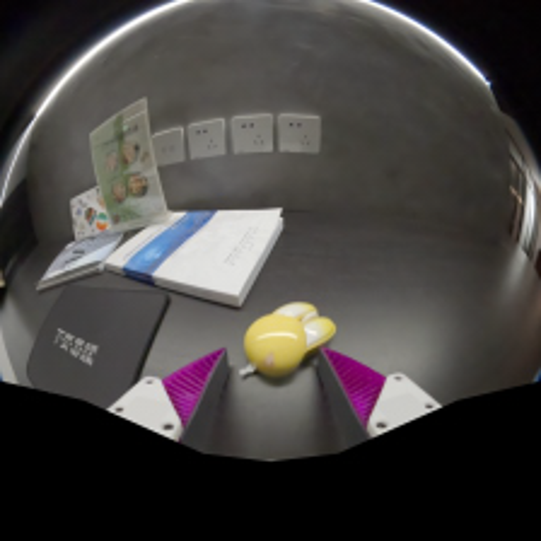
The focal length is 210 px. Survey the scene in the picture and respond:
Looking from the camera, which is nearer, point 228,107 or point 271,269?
point 271,269

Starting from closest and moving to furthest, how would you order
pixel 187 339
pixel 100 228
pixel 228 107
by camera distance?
pixel 187 339 → pixel 228 107 → pixel 100 228

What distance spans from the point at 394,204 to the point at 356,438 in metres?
0.53

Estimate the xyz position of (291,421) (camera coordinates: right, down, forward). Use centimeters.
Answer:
(1.7, 12.7, 14.3)

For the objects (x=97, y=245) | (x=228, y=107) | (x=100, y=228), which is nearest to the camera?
(x=228, y=107)

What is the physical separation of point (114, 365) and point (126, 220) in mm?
400

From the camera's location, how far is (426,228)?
43.8 cm

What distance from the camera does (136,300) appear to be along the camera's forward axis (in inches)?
10.05

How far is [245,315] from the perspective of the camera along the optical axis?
244mm

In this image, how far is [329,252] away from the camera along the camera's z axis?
348mm

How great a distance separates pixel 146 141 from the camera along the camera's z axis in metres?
0.32

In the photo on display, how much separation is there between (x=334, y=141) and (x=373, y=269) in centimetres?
28.9

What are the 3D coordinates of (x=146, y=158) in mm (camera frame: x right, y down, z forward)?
(-267, -239, 345)

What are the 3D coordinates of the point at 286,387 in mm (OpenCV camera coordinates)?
(14, 107, 171)

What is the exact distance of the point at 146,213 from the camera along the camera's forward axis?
422 millimetres

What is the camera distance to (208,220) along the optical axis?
401mm

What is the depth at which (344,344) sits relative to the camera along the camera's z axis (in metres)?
0.20

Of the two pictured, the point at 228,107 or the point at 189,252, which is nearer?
the point at 189,252

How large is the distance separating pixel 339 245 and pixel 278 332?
0.24 m

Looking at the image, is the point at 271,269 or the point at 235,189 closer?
the point at 271,269

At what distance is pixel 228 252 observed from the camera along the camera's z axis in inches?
12.18

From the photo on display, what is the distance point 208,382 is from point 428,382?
0.704 ft

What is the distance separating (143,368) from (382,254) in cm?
39.8
